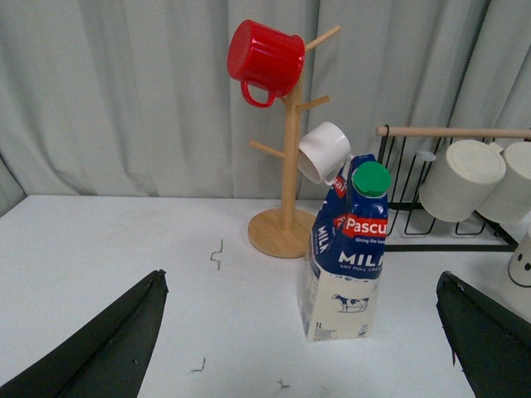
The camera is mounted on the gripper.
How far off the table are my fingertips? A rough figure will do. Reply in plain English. To bring its tips level with the table, the hand must descend 0.25 m.
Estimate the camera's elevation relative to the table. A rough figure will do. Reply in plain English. The camera is 0.32 m above the table.
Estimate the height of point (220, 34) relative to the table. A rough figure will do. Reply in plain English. Measured up from the table, point (220, 34) is at 0.29 m.
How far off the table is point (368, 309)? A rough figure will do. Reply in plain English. Measured up from the table, point (368, 309) is at 0.06 m.
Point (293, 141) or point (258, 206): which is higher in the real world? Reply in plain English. The one that's higher is point (293, 141).
